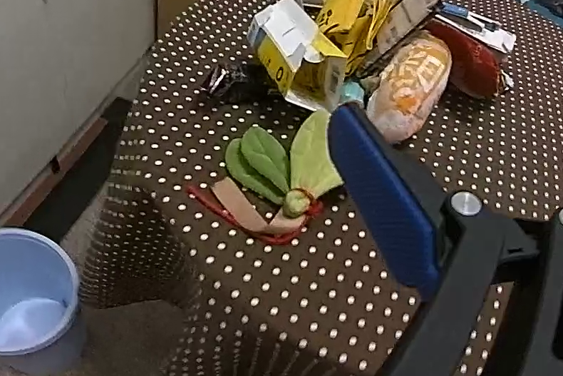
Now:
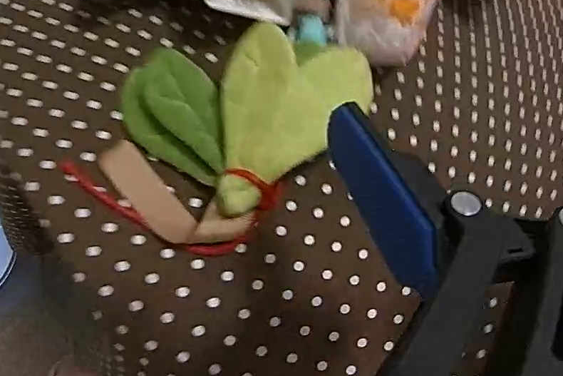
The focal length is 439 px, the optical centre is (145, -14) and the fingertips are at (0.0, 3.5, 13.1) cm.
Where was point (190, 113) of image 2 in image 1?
[270, 162]
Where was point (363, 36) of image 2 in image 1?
[381, 124]
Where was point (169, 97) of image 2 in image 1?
[257, 152]
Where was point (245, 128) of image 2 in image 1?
[303, 168]
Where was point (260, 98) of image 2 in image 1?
[312, 150]
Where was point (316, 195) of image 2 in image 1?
[344, 217]
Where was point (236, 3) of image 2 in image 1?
[303, 101]
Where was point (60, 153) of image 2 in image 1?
[185, 181]
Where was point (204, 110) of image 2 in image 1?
[279, 163]
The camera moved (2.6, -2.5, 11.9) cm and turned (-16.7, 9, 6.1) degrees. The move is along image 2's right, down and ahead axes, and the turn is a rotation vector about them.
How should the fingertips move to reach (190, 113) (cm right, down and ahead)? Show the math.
In image 1: (270, 162)
Lens distortion: too large to triangulate
Estimated depth ~ 16.7 cm
Right of the camera ~ 1.8 cm
Down from the camera ~ 5.0 cm
From the fingertips = (right, down, depth) - fingertips = (1.8, 5.0, 16.7) - (0.0, 3.5, 13.1) = (1.8, 1.5, 3.6) cm
If I closed now, would that point be between the fingertips? no
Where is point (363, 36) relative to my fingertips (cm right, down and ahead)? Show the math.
In image 1: (381, 124)
Lens distortion: too large to triangulate
Estimated depth ~ 17.1 cm
Right of the camera ~ 9.3 cm
Down from the camera ~ 2.1 cm
From the fingertips = (right, down, depth) - fingertips = (9.3, 2.1, 17.1) - (0.0, 3.5, 13.1) = (9.3, -1.4, 4.0) cm
If I closed now, would that point be between the fingertips? no
